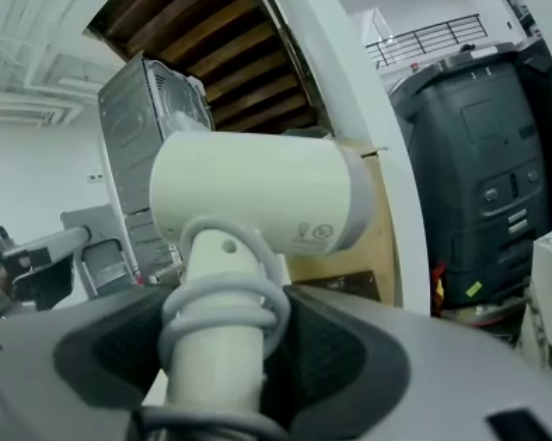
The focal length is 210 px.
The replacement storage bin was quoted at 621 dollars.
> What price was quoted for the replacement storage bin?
621 dollars
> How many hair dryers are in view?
one
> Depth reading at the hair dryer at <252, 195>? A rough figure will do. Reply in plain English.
I'd estimate 4 inches.
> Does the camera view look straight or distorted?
distorted, like a wide-angle lens
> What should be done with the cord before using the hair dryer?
unwind it from the handle
